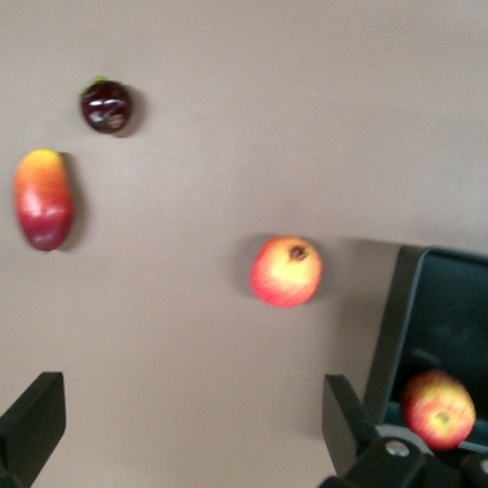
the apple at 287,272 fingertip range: 0.30 m.
